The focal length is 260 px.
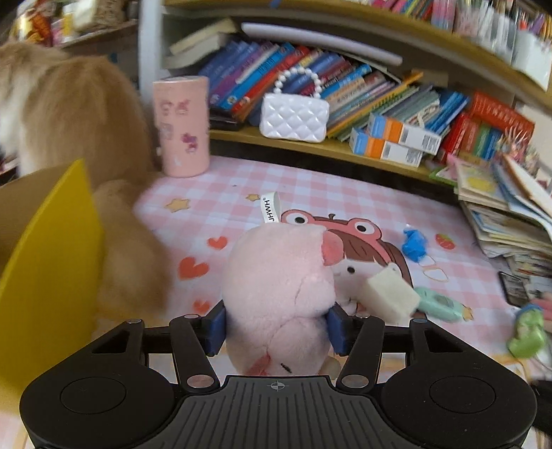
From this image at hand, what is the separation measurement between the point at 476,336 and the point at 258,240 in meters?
0.28

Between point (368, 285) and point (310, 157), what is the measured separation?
331mm

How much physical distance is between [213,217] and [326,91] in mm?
337

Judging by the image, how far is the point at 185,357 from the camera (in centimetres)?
6.9

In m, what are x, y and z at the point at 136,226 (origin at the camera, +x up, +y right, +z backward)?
(-0.001, -0.159, -0.272)

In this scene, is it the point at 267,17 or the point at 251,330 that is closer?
the point at 251,330

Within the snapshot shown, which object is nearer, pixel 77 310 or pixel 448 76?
pixel 77 310

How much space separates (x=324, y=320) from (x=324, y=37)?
1.585ft

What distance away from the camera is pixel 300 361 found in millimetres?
112

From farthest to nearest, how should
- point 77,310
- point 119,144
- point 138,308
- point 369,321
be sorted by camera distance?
point 119,144, point 138,308, point 77,310, point 369,321

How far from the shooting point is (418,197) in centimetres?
45.7

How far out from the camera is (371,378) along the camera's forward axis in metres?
0.06

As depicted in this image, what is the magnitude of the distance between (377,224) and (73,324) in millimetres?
387

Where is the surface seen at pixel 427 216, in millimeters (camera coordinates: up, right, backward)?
(17, 264, -407)

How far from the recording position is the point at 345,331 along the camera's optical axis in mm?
100

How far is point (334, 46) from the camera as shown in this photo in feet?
1.34

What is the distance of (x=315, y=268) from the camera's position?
12.6 centimetres

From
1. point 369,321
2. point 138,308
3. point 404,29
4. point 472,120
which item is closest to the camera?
point 369,321

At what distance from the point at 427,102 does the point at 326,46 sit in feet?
0.77

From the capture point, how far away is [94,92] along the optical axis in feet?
0.92

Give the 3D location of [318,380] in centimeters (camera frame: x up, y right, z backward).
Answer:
(-4.0, 1.1, -5.8)

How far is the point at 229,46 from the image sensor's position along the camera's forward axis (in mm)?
454

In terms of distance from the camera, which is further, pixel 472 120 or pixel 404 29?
pixel 472 120
